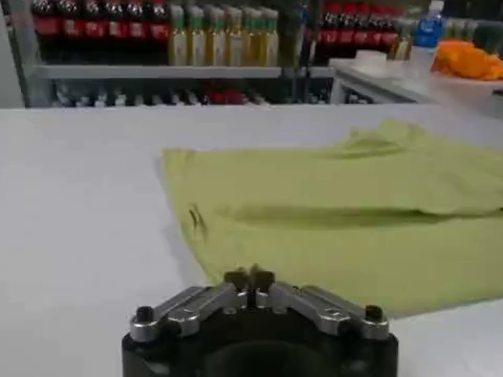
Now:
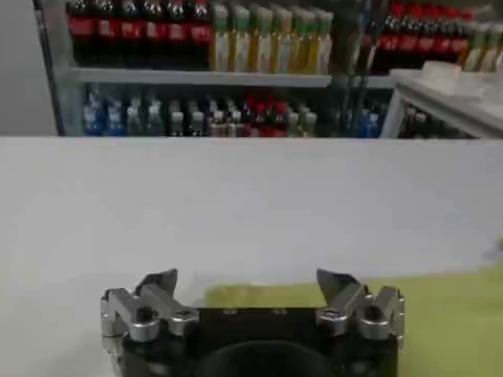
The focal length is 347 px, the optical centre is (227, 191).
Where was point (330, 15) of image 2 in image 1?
[275, 12]
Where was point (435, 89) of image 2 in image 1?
[366, 73]
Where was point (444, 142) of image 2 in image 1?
[360, 106]
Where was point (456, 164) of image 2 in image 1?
[365, 120]
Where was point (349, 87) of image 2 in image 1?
[296, 77]
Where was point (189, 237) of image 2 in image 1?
[151, 163]
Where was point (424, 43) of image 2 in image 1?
[359, 37]
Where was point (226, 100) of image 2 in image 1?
[188, 93]
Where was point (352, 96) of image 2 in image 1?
[299, 86]
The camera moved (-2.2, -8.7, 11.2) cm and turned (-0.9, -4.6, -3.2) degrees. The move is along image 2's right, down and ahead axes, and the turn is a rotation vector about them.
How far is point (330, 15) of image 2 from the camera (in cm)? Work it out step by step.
Match in image 1: (275, 12)
Lens distortion: small
Without the rotation = (275, 12) rotated by (0.9, 4.6, 3.2) degrees = (315, 6)
Parallax in x = 315 - 330 = -15 px
Pixels from centre = 315 - 227 = 88 px
Depth = (focal length × move right - pixels from centre × move ahead) / parallax = (347 × (-2.2) - 88 × 11.2) / (-15) = (-763.4 - 985.6) / (-15) = -1749 / (-15) = 116.6 cm
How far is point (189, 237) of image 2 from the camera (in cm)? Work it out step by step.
Match in image 1: (151, 163)
Lens distortion: small
Without the rotation = (151, 163) rotated by (0.9, 4.6, 3.2) degrees = (181, 155)
Parallax in y = 155 - 237 = -82 px
Pixels from centre = 155 - 191 = -36 px
Depth = (focal length × move down - pixels from centre × move ahead) / parallax = (347 × (-8.7) - (-36) × 11.2) / (-82) = (-3018.9 - (-403.2)) / (-82) = -2615.7 / (-82) = 31.9 cm
